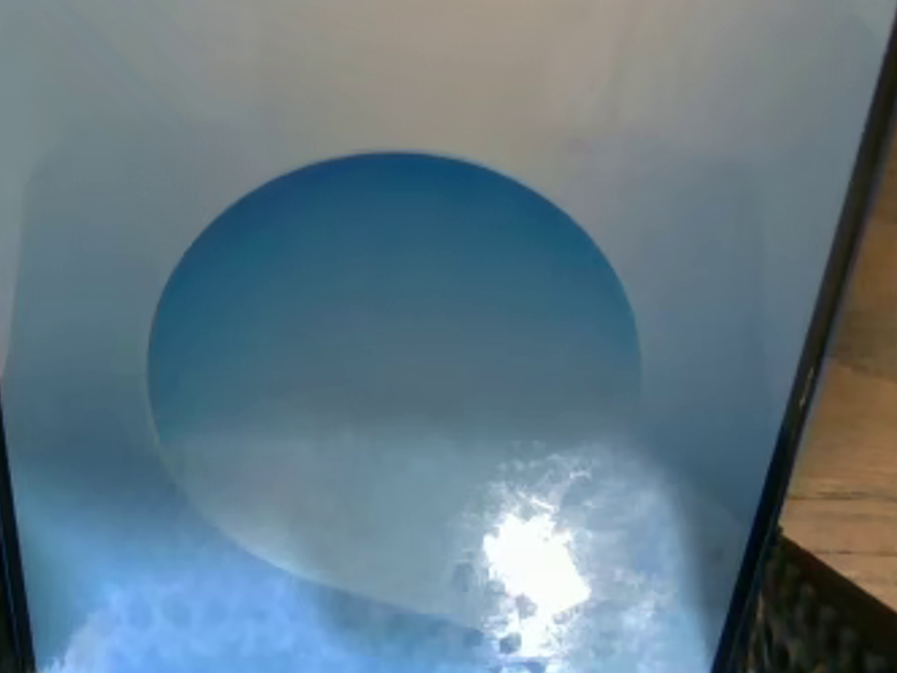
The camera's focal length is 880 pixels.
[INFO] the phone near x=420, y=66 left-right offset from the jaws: Right by 0.4 cm.
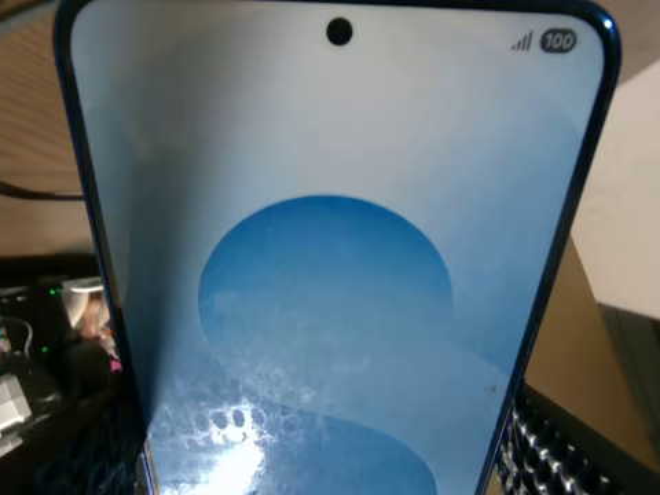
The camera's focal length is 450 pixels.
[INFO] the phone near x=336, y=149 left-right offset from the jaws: Right by 0.3 cm.
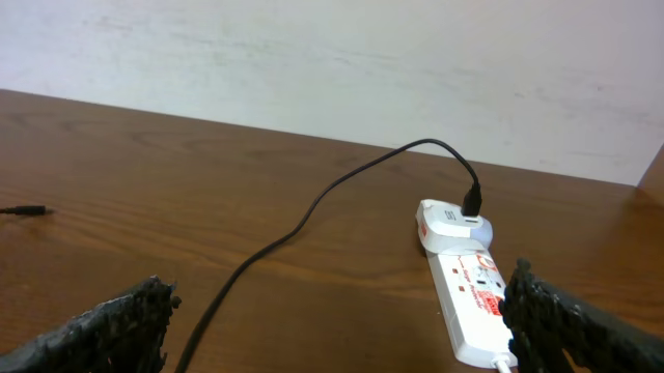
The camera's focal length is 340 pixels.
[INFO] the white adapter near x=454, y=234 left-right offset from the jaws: Right by 12.3 cm.
